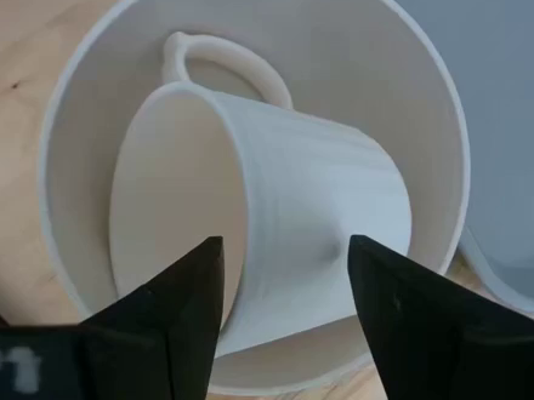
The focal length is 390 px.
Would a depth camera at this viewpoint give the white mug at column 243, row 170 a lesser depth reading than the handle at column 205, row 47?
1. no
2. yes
2. yes
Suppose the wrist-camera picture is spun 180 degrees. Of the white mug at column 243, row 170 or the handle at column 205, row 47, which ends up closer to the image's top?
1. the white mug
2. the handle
1. the white mug
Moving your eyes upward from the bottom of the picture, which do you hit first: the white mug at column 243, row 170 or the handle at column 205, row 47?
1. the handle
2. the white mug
2. the white mug
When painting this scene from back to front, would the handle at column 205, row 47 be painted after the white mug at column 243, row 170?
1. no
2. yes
1. no
